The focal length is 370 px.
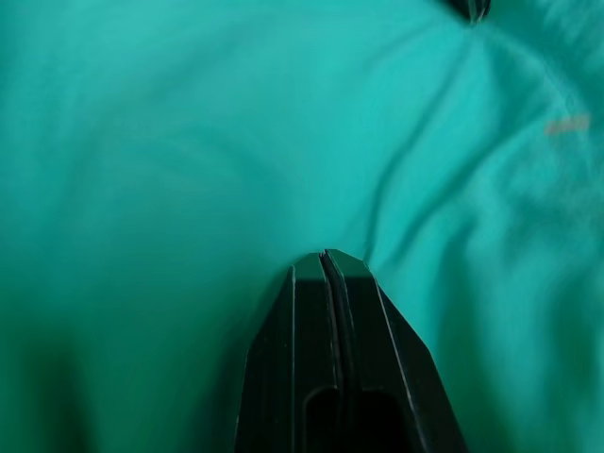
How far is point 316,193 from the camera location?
10.9 cm

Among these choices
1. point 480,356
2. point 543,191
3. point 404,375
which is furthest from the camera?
point 543,191

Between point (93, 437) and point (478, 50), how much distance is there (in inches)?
7.27

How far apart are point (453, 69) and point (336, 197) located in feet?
0.274

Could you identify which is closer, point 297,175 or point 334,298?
point 334,298

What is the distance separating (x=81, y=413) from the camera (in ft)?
0.229

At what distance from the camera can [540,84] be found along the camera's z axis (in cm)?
14.4

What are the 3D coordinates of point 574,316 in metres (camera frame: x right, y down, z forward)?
(0.064, 0.022, 0.085)

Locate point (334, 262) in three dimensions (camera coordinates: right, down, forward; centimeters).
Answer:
(0.7, 0.9, 8.3)

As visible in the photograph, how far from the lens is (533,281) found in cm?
9.5

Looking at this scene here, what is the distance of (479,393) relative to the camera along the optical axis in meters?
0.077

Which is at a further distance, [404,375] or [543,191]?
[543,191]

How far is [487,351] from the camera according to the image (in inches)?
3.26

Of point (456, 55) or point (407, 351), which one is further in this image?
point (456, 55)

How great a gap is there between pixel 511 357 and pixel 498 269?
0.081 ft

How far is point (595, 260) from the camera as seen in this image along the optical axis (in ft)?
0.308

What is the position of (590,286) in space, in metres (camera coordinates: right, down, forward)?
(0.071, 0.015, 0.088)

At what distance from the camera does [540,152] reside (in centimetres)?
12.5

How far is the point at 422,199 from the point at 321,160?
34mm

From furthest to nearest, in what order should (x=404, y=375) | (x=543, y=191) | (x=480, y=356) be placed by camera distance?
(x=543, y=191) > (x=480, y=356) > (x=404, y=375)

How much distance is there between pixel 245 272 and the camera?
0.302 feet

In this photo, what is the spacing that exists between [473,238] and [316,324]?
0.061 metres

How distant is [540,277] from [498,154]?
0.155 feet
